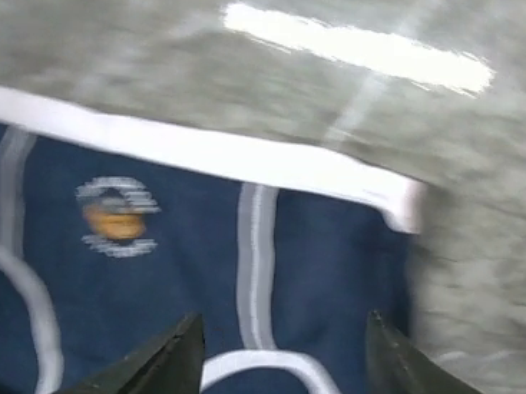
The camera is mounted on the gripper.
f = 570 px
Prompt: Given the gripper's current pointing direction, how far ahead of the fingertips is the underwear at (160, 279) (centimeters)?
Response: 6.9

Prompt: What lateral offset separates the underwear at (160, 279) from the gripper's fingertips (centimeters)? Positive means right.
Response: -5.6

